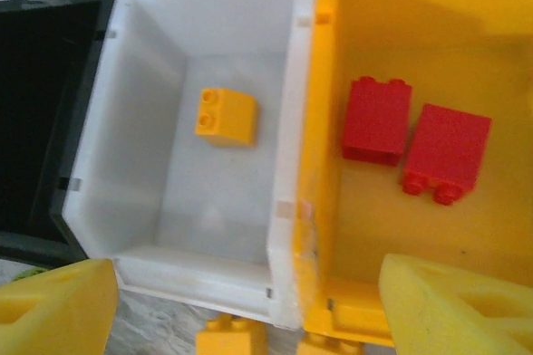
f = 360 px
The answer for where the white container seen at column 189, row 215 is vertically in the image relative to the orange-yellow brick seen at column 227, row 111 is down.
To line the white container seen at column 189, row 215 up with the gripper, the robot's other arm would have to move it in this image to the right.
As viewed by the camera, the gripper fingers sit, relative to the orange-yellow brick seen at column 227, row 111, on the right.
